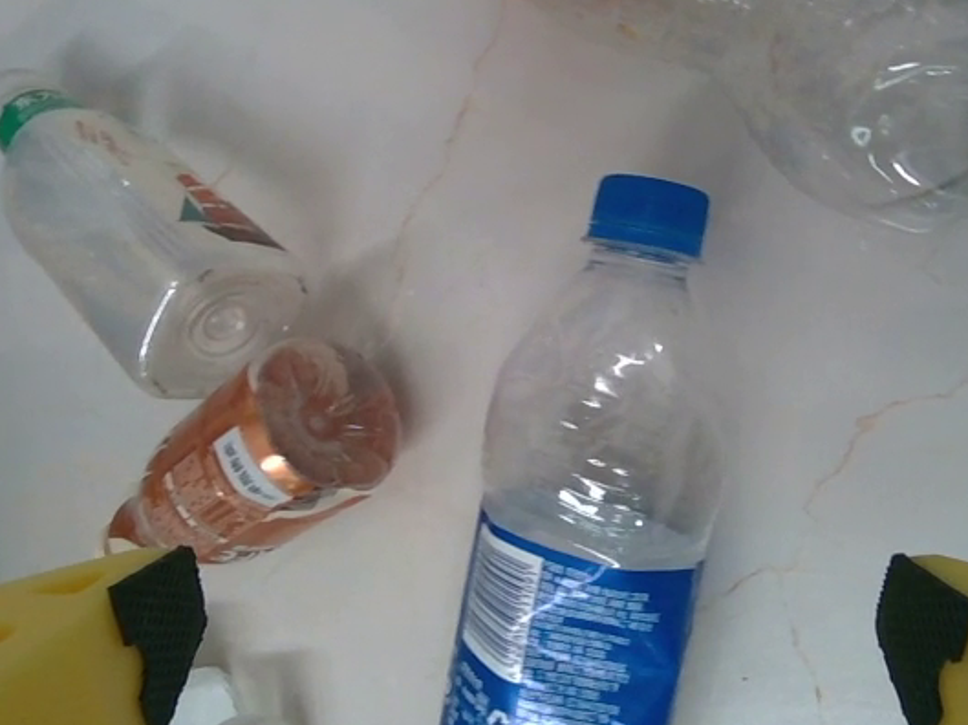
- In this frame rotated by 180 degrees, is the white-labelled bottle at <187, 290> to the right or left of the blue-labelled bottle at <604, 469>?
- Right
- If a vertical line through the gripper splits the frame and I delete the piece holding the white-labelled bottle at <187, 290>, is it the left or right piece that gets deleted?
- Left
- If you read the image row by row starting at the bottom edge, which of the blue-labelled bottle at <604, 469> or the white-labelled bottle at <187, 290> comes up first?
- The blue-labelled bottle
